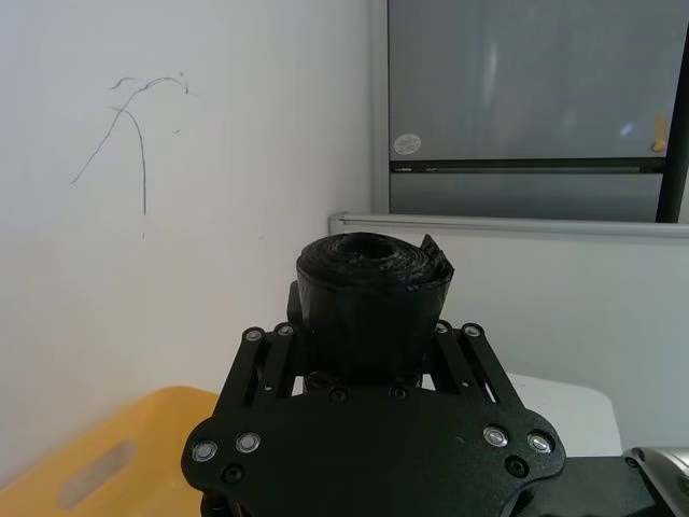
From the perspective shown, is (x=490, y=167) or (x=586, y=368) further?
(x=490, y=167)

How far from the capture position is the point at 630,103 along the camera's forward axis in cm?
82.7

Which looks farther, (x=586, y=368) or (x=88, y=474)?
(x=586, y=368)

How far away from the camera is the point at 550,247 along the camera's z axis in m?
0.719

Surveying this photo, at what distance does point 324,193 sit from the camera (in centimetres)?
80.4

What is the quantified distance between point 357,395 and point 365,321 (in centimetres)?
2.4

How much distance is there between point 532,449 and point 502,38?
3.240ft

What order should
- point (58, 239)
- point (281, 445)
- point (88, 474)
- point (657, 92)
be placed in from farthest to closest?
point (657, 92) → point (88, 474) → point (58, 239) → point (281, 445)

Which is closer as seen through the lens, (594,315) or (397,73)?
(594,315)

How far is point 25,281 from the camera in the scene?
0.339 m

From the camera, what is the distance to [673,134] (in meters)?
0.812

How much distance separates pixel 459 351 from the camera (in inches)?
5.71

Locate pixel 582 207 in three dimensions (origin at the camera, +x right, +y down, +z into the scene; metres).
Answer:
(0.514, -0.111, 0.901)

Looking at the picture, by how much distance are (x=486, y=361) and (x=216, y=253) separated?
460 millimetres

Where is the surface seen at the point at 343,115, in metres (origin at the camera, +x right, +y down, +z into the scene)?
(0.001, -0.283, 0.837)

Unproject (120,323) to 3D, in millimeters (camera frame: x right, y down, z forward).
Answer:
(-230, 67, 433)

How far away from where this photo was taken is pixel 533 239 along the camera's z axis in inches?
28.62

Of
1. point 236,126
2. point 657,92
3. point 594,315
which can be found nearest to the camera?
point 236,126

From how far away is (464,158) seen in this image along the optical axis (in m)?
0.974

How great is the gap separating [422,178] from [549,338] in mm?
466

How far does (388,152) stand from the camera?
103.7cm

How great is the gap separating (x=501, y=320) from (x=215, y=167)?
562 millimetres

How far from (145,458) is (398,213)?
78.2 cm
